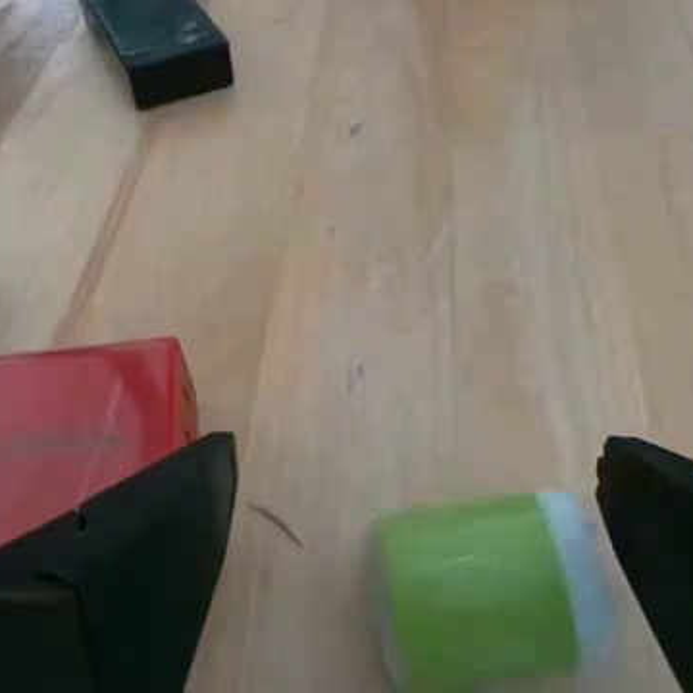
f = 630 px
pointing line of jaws within 3 centimetres of the red block located at (4, 453)
[1] No
[2] Yes
[1]
Give the vertical distance between the gripper's pointing direction and the green roll located at (476, 590) in the hand-mounted camera view. Report lengths in cm. No need to be exact.
down by 2 centimetres
right shift needed to reach the green roll located at (476, 590)?
[1] Yes
[2] No
[1]
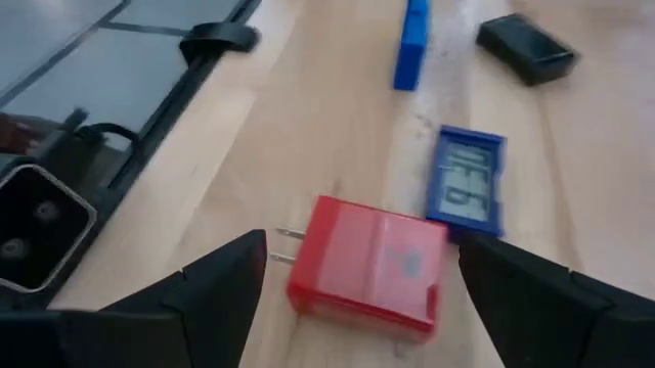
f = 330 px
pointing line of jaws within 3 centimetres of the blue bar
[1] Yes
[2] No
[2]
